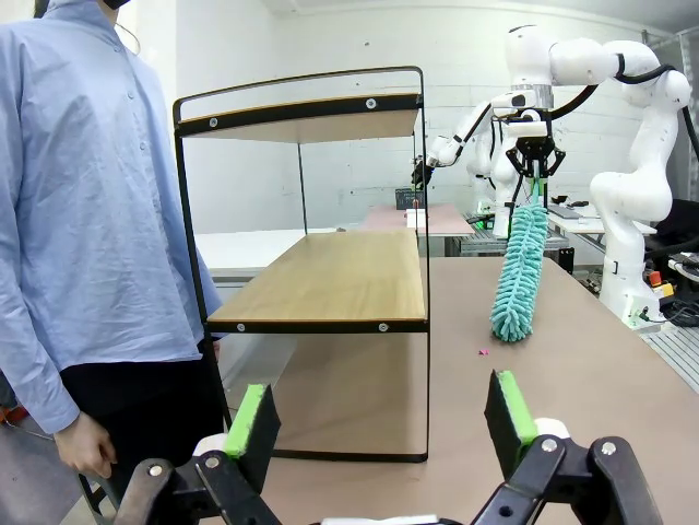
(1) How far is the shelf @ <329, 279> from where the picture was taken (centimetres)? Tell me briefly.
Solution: Measured from the camera, the shelf @ <329, 279> is 43.8 centimetres away.
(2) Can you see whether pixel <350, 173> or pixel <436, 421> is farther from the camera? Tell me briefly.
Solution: Of the pair pixel <350, 173> and pixel <436, 421>, the one farther out is pixel <350, 173>.
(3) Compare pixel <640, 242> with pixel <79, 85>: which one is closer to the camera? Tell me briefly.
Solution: Of pixel <79, 85> and pixel <640, 242>, the one nearer the lens is pixel <79, 85>.
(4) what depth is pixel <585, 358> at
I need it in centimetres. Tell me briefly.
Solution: Pixel <585, 358> lies at roughly 52.0 centimetres from the camera.
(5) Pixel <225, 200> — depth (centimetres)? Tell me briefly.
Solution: In camera coordinates, pixel <225, 200> has a depth of 227.0 centimetres.
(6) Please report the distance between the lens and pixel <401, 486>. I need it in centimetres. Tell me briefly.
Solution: Along the camera's viewing axis, pixel <401, 486> is 33.8 centimetres out.
